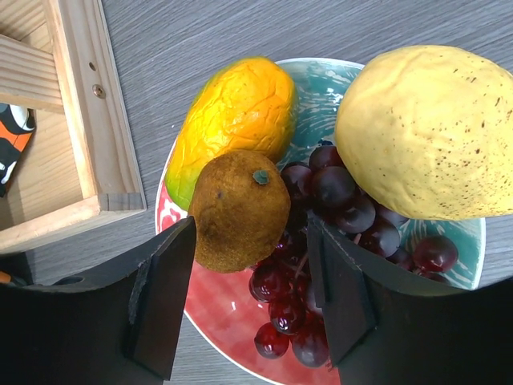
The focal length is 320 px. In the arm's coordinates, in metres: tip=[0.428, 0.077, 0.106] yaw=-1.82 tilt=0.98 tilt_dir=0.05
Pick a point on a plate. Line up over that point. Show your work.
Plate: at (224, 301)
Going straight down, the gripper lands at: (251, 229)
Offset right in the picture ≈ -0.055 m
Offset up in the picture ≈ -0.060 m
Picture right, in the arm's axes = (cos(yaw), sin(yaw)) = (cos(-1.82), sin(-1.82)) = (-0.247, -0.969)
Picture up, in the arm's axes = (-sin(yaw), cos(yaw)) = (0.969, -0.247)
Move = offset right × picture right + offset up × picture up = -0.055 × (-0.247, -0.969) + (-0.060) × (0.969, -0.247) = (-0.045, 0.068) m
New position = tip + move = (0.428, 0.077) + (-0.045, 0.068) = (0.383, 0.145) m
Length of the move = √((-0.045)² + 0.068²) = 0.082 m
Already lined up (within 0.02 m)? 0.082 ≥ 0.02, so no
